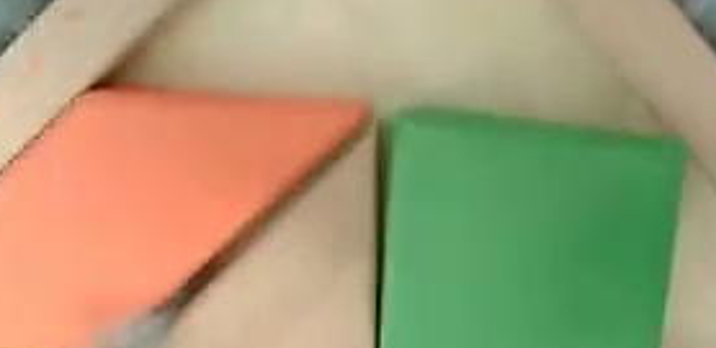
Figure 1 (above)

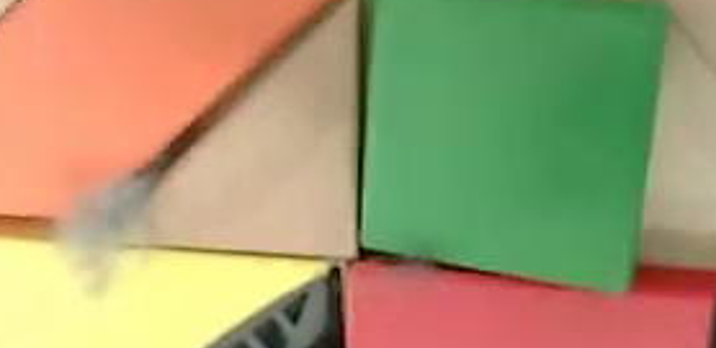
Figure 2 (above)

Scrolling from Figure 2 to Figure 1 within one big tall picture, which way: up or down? Up
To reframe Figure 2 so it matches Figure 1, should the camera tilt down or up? Up
